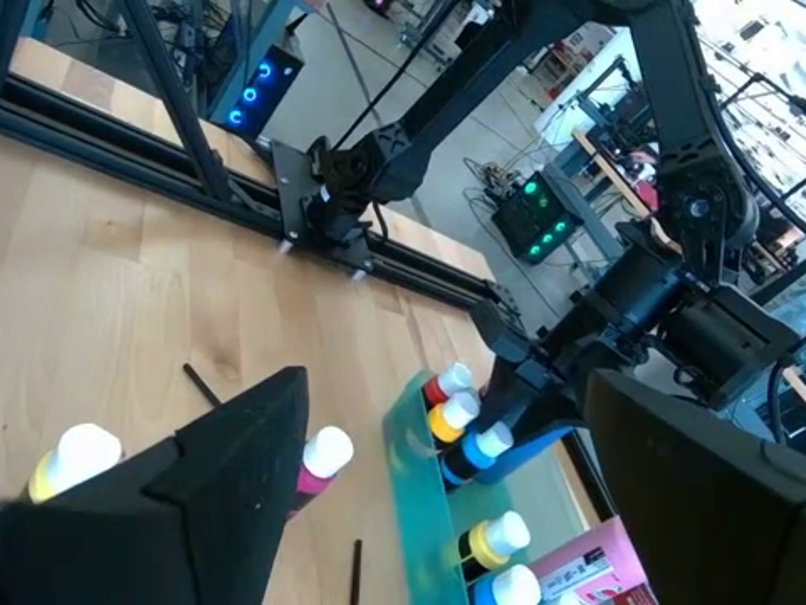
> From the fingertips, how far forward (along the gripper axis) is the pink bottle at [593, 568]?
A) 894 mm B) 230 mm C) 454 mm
B
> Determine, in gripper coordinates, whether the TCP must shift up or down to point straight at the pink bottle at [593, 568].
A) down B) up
A
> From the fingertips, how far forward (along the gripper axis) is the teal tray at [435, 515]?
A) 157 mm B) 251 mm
B
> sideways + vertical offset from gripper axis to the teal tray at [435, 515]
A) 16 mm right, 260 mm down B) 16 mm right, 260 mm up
A
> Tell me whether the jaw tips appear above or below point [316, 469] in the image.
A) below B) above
B
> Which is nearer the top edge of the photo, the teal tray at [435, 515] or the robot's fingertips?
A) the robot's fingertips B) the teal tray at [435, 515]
A
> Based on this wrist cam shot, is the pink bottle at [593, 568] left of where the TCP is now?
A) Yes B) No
B
